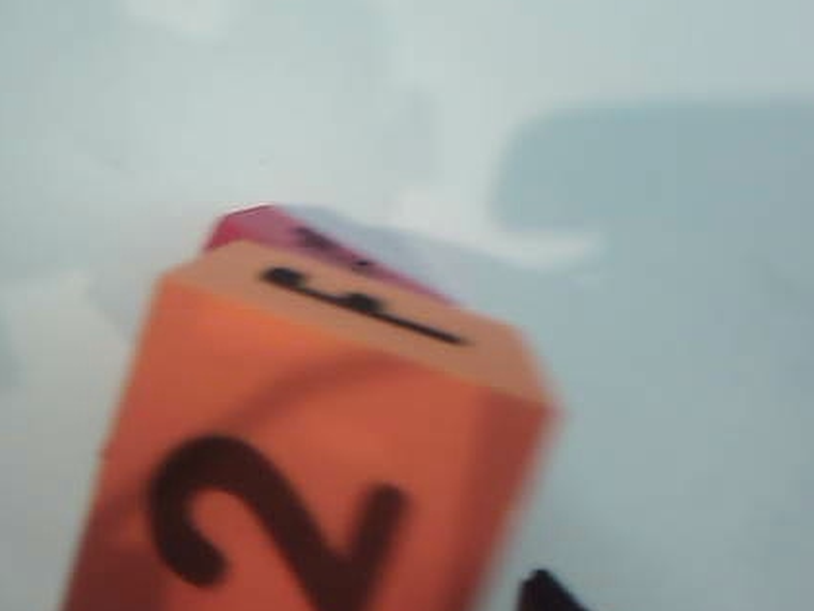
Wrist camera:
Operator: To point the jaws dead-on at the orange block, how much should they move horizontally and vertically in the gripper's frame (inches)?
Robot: right: 0.5 inches, then up: 0.4 inches
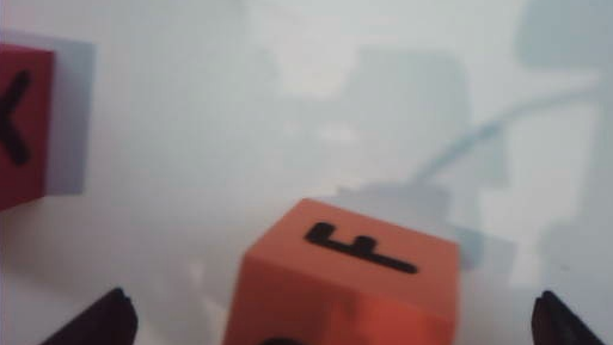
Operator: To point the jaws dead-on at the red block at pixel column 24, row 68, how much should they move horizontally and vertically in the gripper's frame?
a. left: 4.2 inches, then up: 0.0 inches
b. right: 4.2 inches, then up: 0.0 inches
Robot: a. left: 4.2 inches, then up: 0.0 inches
